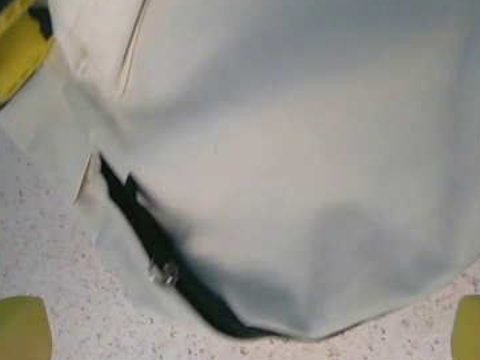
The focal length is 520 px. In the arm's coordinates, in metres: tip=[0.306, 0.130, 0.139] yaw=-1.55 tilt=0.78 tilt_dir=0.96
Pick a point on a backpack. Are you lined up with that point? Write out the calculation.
Backpack: at (347, 30)
Going straight down, the gripper lands at: (441, 222)
Gap right in the image ≈ -0.027 m
Gap up in the image ≈ 0.065 m
Image right, in the arm's axes = (cos(yaw), sin(yaw)) = (cos(-1.55), sin(-1.55)) = (0.021, -1.000)
Image up, in the arm's axes = (-sin(yaw), cos(yaw)) = (1.000, 0.021)
Move = gap right * image right + gap up * image up = -0.027 * (0.021, -1.000) + 0.065 * (1.000, 0.021) = (0.064, 0.028) m
Target = tip + move = (0.306, 0.130) + (0.064, 0.028) = (0.370, 0.158) m
Length of the move = sqrt(0.064^2 + 0.028^2) = 0.070 m
Lined up (within 0.02 m)? 0.070 >= 0.02, so no
